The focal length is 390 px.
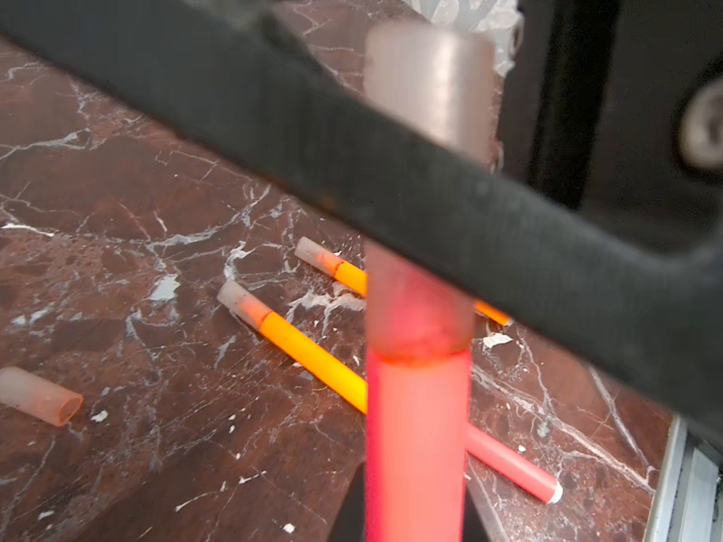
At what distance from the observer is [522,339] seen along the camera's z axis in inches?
12.26

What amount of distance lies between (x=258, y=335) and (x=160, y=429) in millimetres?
71

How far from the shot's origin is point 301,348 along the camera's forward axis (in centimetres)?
25.6

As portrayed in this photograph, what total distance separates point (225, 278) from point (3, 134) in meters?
0.193

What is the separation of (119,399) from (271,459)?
0.290 ft

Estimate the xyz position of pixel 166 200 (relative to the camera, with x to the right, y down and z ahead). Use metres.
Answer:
(-0.145, -0.051, 0.315)

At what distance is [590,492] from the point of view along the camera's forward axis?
0.252 meters

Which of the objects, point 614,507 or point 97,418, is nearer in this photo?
point 97,418

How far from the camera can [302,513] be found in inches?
8.56

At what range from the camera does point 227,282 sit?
272 mm

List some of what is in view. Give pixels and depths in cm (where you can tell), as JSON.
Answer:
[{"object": "translucent pen cap", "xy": [428, 95]}, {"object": "red-pink pen", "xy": [414, 428]}, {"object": "loose cap", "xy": [35, 397], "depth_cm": 21.5}]

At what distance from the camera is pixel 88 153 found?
323mm

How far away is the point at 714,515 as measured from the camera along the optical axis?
260mm

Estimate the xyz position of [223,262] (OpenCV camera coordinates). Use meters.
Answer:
(-0.097, -0.006, 0.294)

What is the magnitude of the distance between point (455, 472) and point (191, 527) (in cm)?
19.6

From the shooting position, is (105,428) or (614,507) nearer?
(105,428)

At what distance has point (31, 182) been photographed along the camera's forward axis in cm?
29.9

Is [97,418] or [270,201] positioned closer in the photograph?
[97,418]
